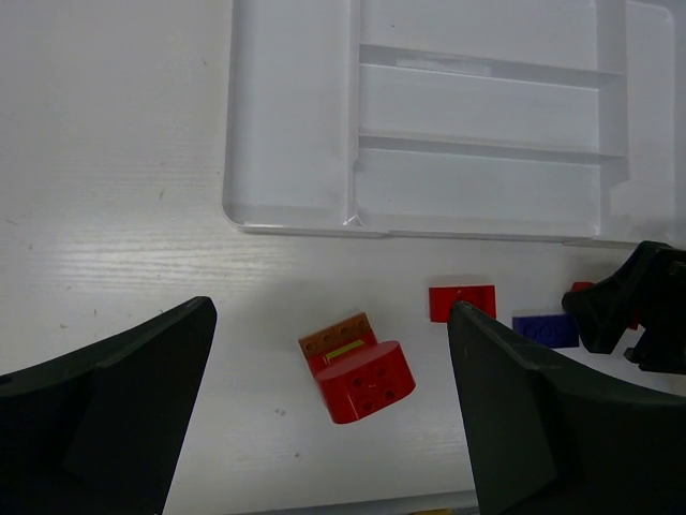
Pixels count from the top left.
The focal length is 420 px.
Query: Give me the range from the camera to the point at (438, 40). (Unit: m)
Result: 0.400 m
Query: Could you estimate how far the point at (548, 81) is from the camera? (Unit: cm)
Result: 41.9 cm
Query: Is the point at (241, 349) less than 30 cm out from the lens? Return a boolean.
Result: False
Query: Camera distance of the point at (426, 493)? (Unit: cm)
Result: 38.3 cm
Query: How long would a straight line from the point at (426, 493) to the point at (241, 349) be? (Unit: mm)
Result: 214 mm
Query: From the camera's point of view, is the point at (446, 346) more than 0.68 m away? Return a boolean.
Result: False
